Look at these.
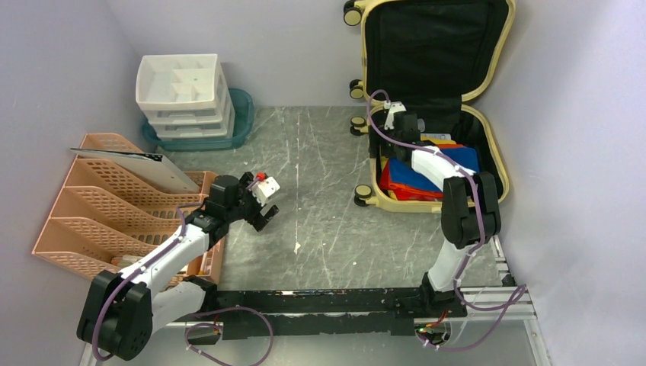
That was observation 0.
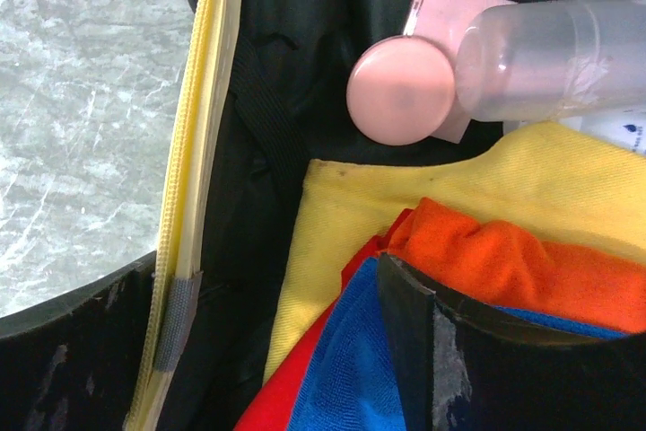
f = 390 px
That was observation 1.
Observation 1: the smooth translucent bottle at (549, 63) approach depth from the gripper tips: 66 mm
